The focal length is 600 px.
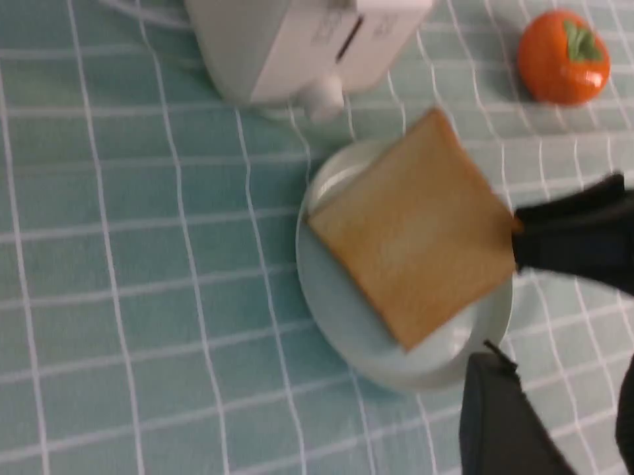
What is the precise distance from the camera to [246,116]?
0.44 metres

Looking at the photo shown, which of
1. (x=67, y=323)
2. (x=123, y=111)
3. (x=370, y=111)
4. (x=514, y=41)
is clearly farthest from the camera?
(x=514, y=41)

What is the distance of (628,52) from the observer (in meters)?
0.70

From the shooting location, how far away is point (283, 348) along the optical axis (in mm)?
400

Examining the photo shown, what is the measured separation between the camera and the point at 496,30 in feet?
1.97

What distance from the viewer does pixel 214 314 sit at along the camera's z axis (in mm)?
389

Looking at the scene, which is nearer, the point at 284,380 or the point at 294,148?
the point at 284,380

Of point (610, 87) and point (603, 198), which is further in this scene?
point (610, 87)

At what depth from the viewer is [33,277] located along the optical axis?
0.35 metres

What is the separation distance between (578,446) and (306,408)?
243mm

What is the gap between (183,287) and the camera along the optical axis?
386 mm

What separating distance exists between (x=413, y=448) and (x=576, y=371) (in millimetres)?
189

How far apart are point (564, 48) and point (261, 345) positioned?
37.8 centimetres

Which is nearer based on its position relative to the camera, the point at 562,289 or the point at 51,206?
the point at 51,206

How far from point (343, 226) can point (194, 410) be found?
5.94 inches

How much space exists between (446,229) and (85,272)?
0.23 metres

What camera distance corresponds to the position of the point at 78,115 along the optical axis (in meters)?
0.39

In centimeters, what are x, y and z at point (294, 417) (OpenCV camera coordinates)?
(-1.4, 11.6, 38.3)

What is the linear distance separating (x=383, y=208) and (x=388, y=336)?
0.306 ft

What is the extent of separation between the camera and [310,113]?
430 mm

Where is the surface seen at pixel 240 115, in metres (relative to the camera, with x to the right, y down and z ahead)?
(-0.055, -0.089, 0.435)

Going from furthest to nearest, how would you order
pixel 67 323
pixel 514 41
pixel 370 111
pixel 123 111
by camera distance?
1. pixel 514 41
2. pixel 370 111
3. pixel 123 111
4. pixel 67 323

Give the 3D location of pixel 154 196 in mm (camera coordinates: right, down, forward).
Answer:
(-106, -27, 395)
